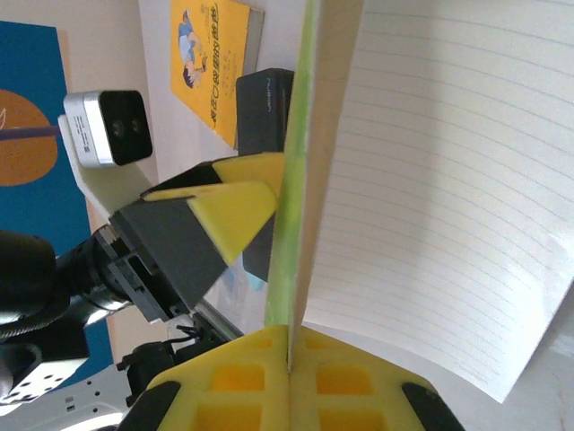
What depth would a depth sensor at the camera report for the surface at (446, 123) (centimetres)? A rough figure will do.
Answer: Around 20 centimetres.
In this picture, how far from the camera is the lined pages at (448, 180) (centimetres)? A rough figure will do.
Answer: Around 21 centimetres.
